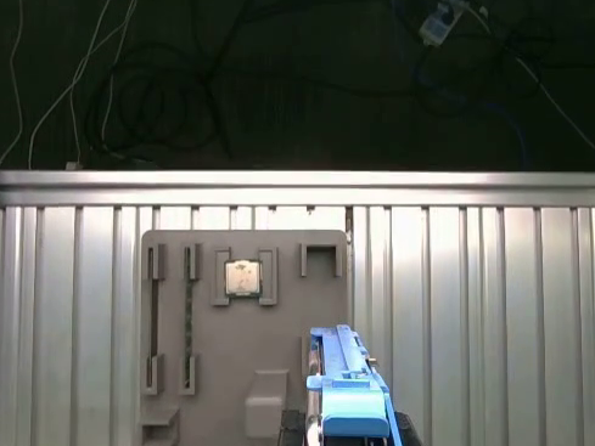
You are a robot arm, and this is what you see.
> Is the grey fixture plate at (245, 350) nearer the camera than the disk at (351, 404), or is it the reverse?
The disk
> At what distance from the camera does the ribbed metal table at (506, 314) appear (cm)? Round it.
About 49 cm
> I'm wondering how far the disk at (351, 404) is from the ribbed metal table at (506, 314). Measure in cm. Round it.
About 42 cm
